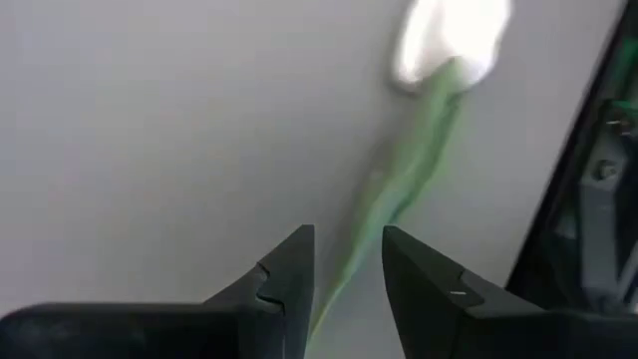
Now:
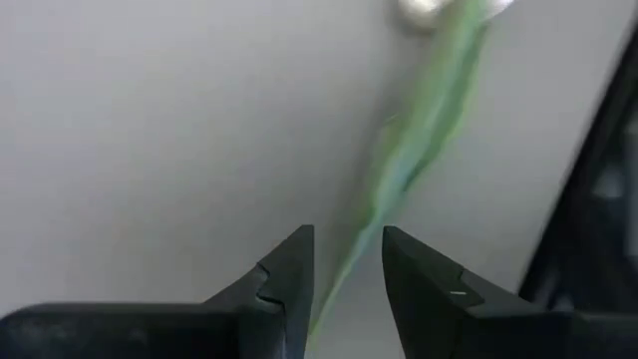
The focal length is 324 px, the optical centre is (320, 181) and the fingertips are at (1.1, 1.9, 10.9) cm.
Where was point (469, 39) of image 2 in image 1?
[442, 108]
